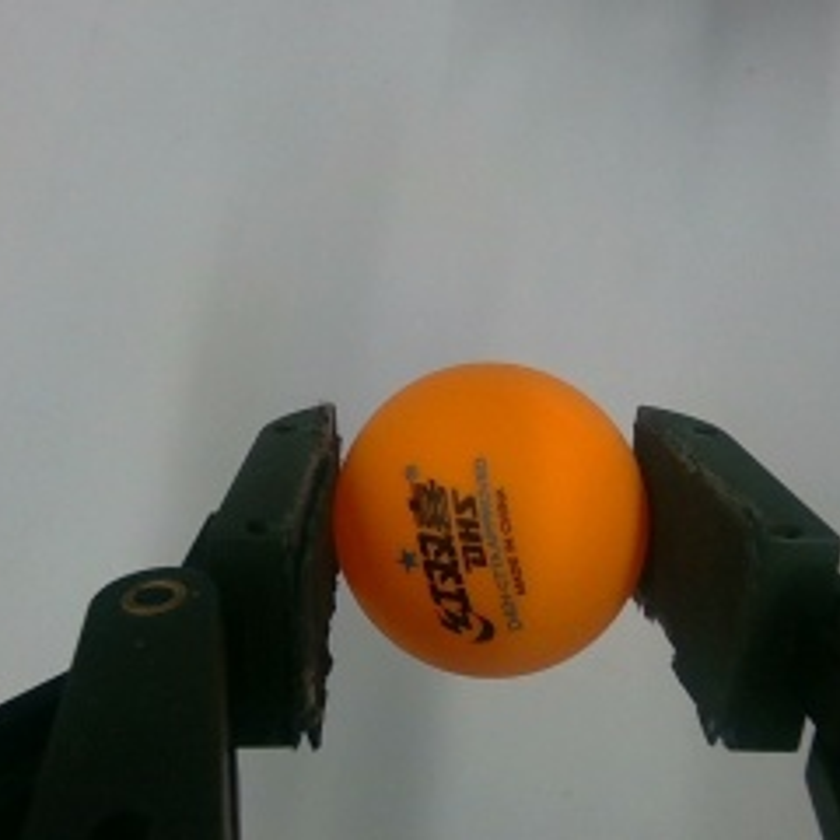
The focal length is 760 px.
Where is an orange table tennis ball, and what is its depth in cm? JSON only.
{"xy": [488, 505], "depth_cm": 7.4}
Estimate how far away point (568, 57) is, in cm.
29.2
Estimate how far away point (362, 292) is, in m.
0.288
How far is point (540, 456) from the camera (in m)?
0.076
